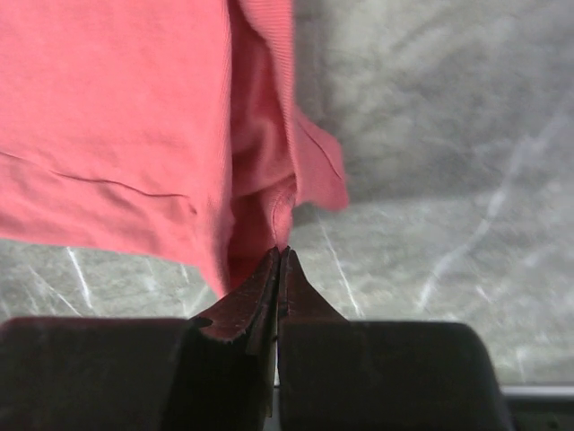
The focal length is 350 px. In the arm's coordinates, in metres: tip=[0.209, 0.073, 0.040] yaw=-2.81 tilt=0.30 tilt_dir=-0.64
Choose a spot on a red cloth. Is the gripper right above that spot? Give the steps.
Red cloth: at (156, 136)
Where the gripper would land: (291, 225)
Gap right in the image ≈ -0.062 m
Gap up in the image ≈ 0.038 m
Image right, in the arm's axes = (cos(yaw), sin(yaw)) = (cos(-2.81), sin(-2.81)) = (-0.946, -0.326)
Image up, in the arm's axes = (-sin(yaw), cos(yaw)) = (0.326, -0.946)
Move = gap right × image right + gap up × image up = -0.062 × (-0.946, -0.326) + 0.038 × (0.326, -0.946) = (0.071, -0.016) m
Target = tip + move = (0.209, 0.073) + (0.071, -0.016) = (0.280, 0.057) m
Distance to move = √(0.071² + (-0.016)²) = 0.073 m
Lined up (within 0.02 m)? 0.073 ≥ 0.02, so no
